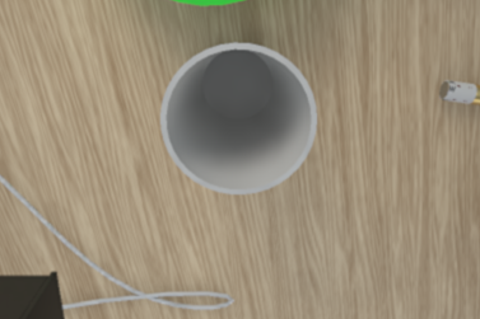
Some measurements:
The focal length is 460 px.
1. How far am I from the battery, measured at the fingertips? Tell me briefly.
That's about 293 mm.
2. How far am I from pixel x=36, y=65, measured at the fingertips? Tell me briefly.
That's about 299 mm.
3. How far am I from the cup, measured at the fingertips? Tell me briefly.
That's about 255 mm.
